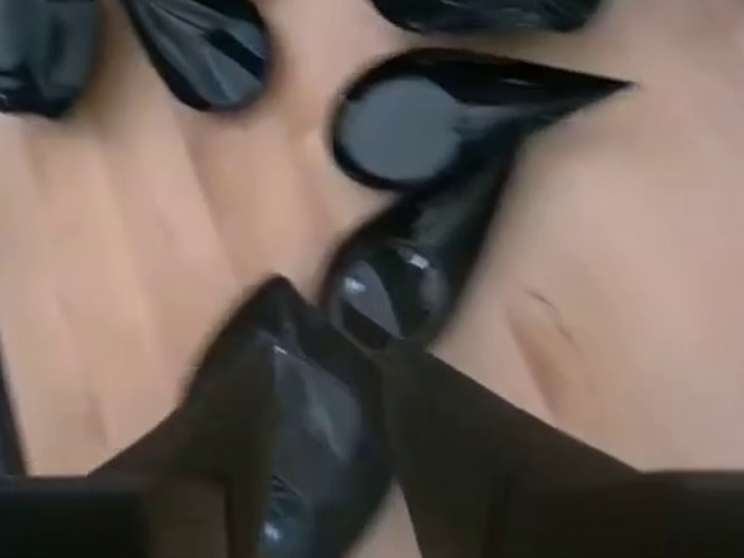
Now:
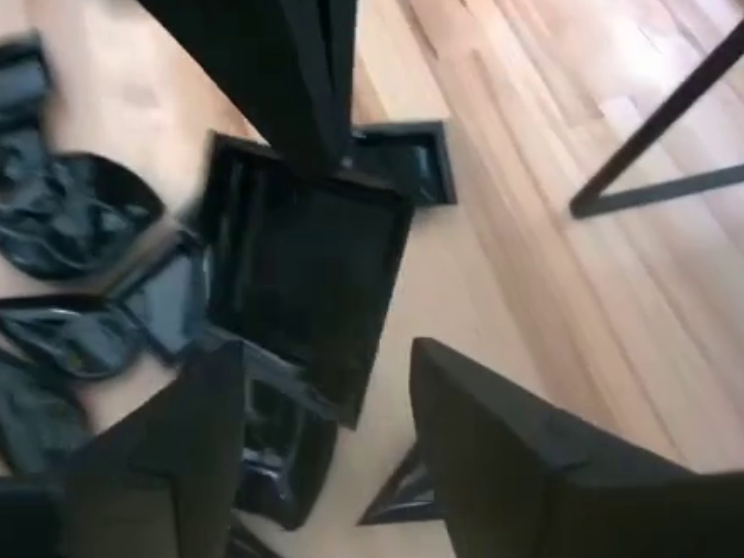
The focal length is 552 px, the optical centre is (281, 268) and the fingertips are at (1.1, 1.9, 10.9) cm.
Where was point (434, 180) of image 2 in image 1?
out of view
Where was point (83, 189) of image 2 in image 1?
out of view
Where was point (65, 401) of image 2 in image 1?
[228, 16]
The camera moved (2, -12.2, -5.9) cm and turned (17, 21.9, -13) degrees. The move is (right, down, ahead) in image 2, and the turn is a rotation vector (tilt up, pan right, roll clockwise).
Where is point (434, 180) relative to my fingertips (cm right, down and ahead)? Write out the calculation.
In image 1: out of view, so can't triangulate
Estimated depth: about 33.9 cm
Right of the camera = (x - centre x) * depth / focal length = (434 - 281) * 33.9 / 552 = 9.4 cm
Down from the camera = (y - centre y) * depth / focal length = (180 - 268) * 33.9 / 552 = -5.4 cm
From the fingertips = (right, down, depth) - fingertips = (9.4, -5.4, 33.9) - (1.1, 1.9, 10.9) = (8.3, -7.3, 23.0) cm
Between the fingers? no
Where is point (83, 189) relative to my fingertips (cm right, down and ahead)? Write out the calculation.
In image 1: out of view, so can't triangulate
Estimated depth: about 33.0 cm
Right of the camera = (x - centre x) * depth / focal length = (83 - 281) * 33.0 / 552 = -11.8 cm
Down from the camera = (y - centre y) * depth / focal length = (189 - 268) * 33.0 / 552 = -4.7 cm
From the fingertips = (right, down, depth) - fingertips = (-11.8, -4.7, 33.0) - (1.1, 1.9, 10.9) = (-12.9, -6.6, 22.1) cm
Between the fingers? no
